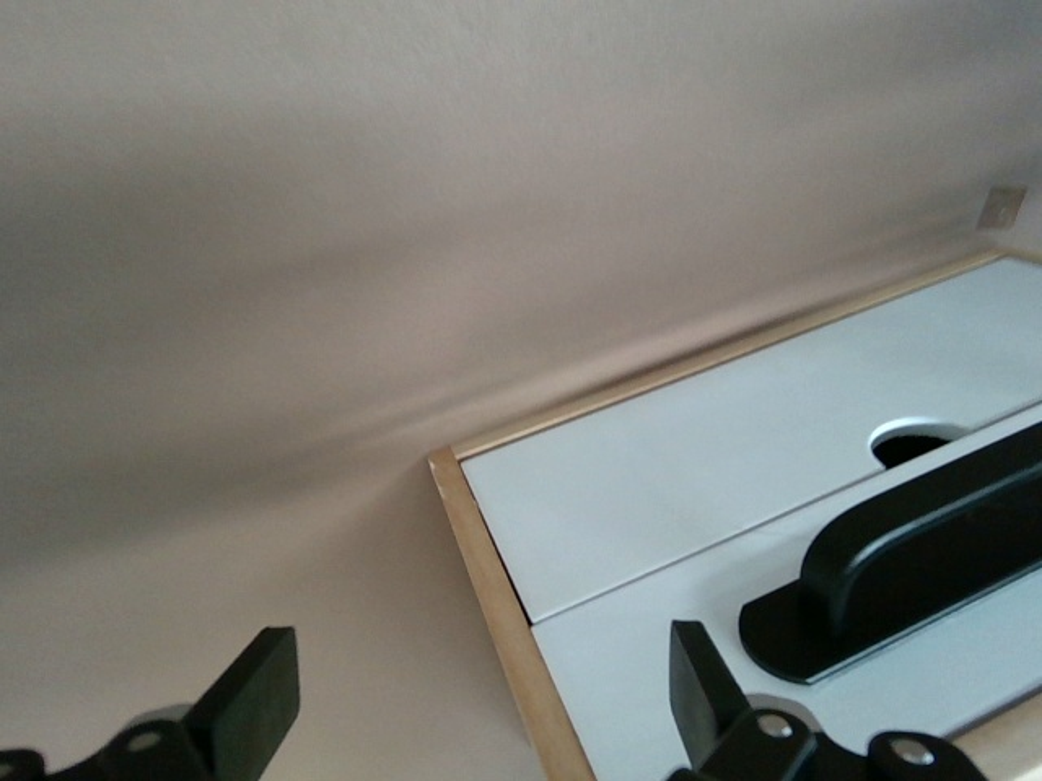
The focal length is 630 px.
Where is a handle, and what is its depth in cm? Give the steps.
Pixel: (912, 552)
Edges: (874, 499), (934, 616)
Apparent span = sqrt((934 - 874)^2 + (616 - 499)^2) = 131 px
Physical span: about 3.8 cm
Depth = focal length * physical span / apparent span = 630 * 3.8 / 131 = 18.3 cm
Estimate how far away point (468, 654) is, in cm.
37.1
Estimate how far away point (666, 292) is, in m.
0.30
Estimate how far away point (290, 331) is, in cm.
24.9
